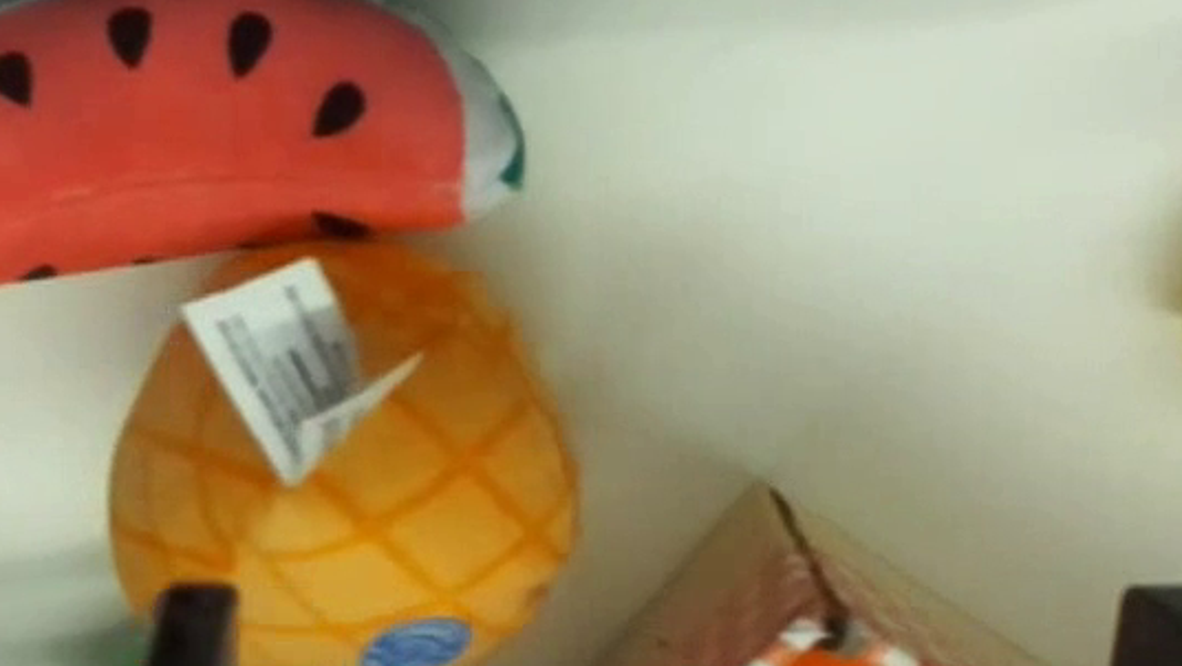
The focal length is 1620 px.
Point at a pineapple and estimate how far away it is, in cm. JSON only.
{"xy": [349, 517], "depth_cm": 26.2}
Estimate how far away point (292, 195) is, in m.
0.286
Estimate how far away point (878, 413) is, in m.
0.342
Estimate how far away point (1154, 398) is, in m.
0.336
